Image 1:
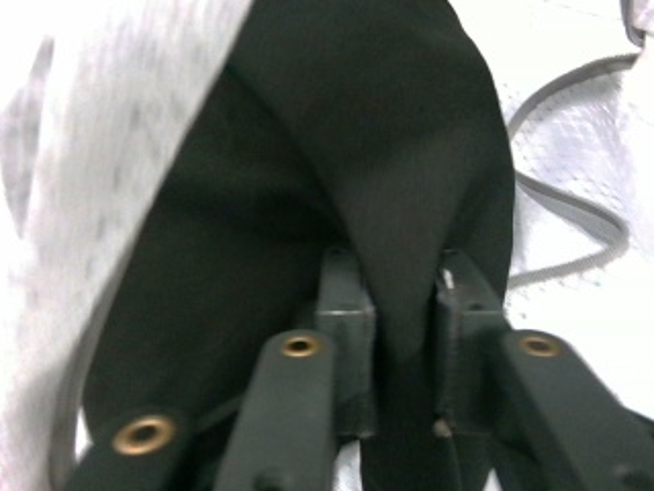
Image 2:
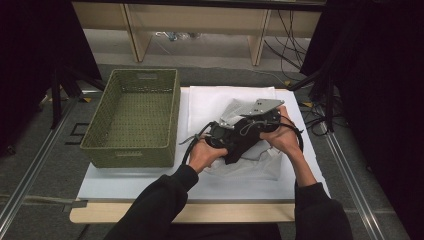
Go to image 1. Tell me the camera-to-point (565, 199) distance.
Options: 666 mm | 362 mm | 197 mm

197 mm

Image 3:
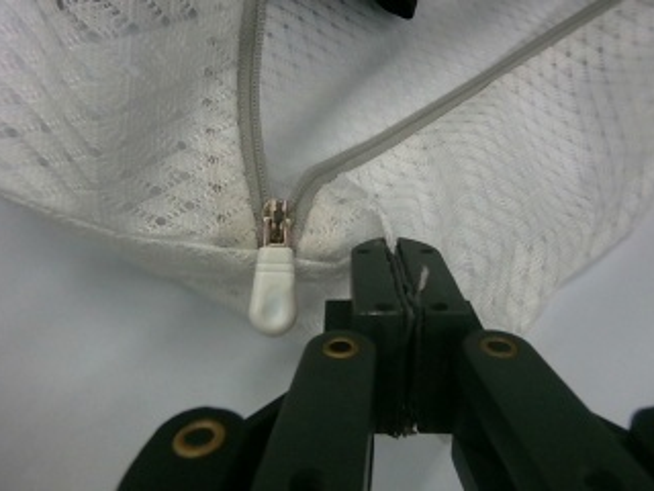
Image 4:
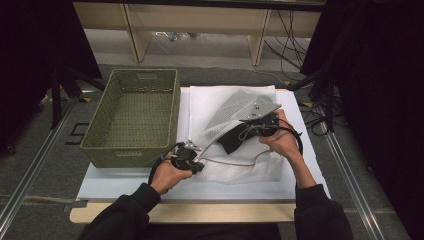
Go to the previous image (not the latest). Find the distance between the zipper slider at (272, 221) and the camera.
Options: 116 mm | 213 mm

116 mm

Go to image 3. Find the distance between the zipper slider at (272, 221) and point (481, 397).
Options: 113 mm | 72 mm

72 mm

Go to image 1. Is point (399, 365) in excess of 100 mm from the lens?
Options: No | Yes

No

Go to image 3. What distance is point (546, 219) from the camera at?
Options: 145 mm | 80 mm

145 mm

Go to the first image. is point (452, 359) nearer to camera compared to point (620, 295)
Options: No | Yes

Yes

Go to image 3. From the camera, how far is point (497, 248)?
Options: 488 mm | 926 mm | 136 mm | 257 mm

136 mm

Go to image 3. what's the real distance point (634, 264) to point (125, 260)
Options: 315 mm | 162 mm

162 mm

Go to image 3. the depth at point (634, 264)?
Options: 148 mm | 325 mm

148 mm

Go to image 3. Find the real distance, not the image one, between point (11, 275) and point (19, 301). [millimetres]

8 mm.

